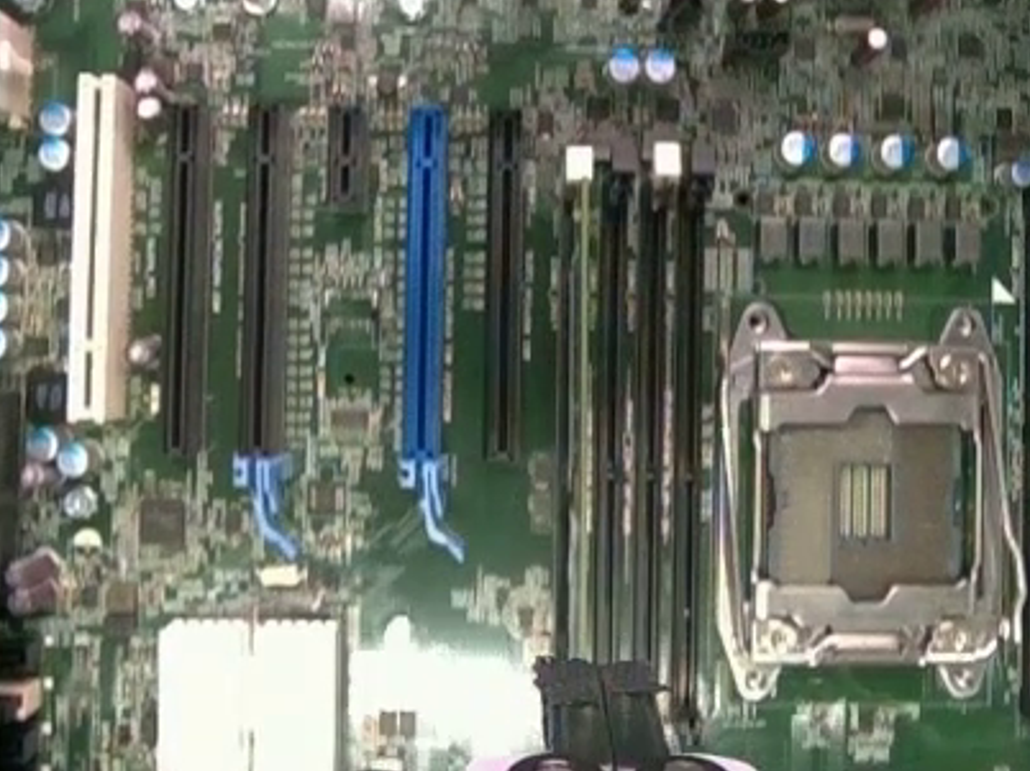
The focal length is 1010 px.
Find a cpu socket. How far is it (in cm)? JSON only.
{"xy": [867, 541], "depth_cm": 26.6}
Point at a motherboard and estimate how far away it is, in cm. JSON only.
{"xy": [700, 318], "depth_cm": 26.7}
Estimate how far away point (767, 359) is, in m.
0.264
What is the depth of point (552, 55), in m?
0.270
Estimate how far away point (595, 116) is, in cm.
27.0
